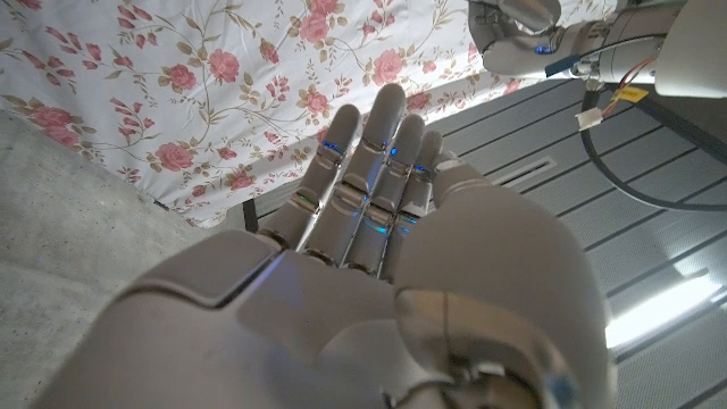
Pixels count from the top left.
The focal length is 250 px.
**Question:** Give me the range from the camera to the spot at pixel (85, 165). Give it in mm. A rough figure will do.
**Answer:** 709mm.

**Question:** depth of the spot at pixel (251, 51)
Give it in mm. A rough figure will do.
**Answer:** 531mm.

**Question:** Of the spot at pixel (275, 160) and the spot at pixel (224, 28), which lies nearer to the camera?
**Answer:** The spot at pixel (224, 28).

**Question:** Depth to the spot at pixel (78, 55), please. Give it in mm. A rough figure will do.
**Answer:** 457mm.

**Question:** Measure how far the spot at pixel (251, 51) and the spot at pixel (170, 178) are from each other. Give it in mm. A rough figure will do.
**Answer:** 406mm.

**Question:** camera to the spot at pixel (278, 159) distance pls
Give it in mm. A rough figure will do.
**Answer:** 747mm.

